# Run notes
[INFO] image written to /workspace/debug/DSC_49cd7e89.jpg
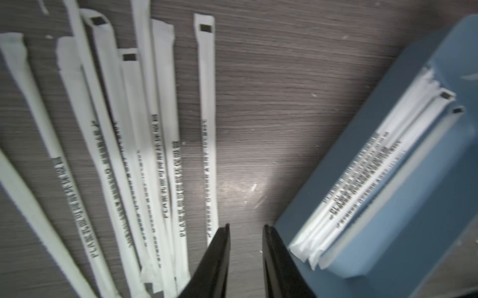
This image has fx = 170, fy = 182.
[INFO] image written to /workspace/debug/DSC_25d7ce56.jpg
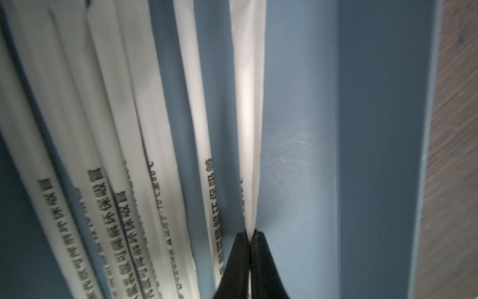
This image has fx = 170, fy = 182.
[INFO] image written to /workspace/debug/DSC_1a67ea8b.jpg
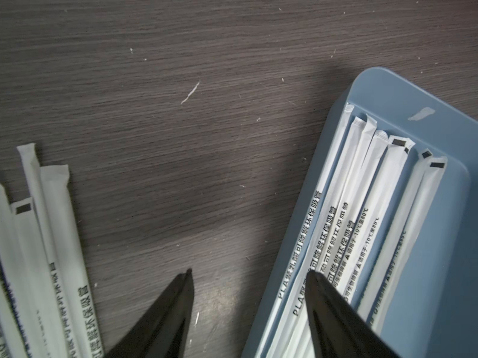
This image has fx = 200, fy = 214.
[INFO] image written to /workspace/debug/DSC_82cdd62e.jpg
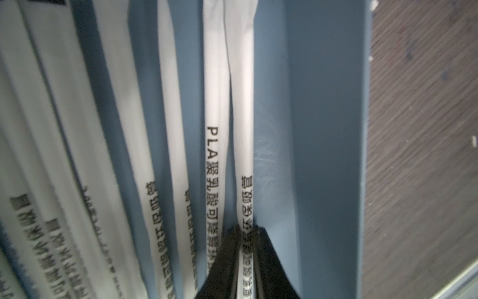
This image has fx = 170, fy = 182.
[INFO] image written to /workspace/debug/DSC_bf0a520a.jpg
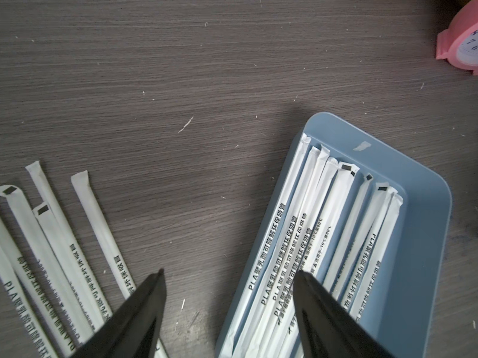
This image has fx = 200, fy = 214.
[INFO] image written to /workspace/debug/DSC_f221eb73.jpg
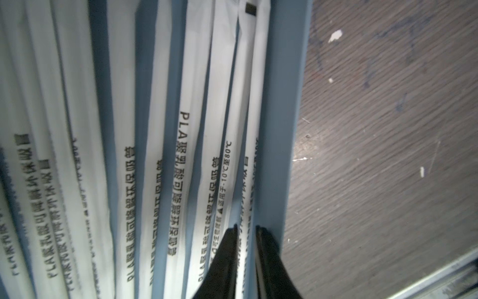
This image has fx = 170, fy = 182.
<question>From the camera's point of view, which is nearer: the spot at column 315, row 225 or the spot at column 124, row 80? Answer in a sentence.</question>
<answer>I'd say the spot at column 124, row 80.</answer>
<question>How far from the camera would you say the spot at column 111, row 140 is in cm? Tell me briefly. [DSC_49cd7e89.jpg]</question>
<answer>Looks like 13.5 centimeters.</answer>
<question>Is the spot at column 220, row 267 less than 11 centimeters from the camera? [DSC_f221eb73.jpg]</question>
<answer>yes</answer>
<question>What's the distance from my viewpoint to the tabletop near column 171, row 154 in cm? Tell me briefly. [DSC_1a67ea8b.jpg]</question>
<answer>Approximately 16.4 centimeters.</answer>
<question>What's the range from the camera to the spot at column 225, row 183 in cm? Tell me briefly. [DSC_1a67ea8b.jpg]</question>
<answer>Close to 16.9 centimeters.</answer>
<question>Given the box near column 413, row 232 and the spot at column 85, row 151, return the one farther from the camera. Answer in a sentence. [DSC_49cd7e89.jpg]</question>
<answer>The box near column 413, row 232 is the more distant one.</answer>
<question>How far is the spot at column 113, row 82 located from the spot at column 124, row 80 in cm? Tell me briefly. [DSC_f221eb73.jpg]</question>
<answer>0.5 centimeters</answer>
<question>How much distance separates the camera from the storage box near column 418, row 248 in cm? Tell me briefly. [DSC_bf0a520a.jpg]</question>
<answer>About 24.2 centimeters.</answer>
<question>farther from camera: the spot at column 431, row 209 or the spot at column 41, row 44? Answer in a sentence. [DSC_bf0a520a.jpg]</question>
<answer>The spot at column 431, row 209 is deeper.</answer>
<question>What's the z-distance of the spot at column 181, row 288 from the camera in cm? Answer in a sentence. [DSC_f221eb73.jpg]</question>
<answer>I'd say 11.6 centimeters.</answer>
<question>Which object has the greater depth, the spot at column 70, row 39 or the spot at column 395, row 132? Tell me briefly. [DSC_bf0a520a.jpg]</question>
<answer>Farther: the spot at column 395, row 132</answer>
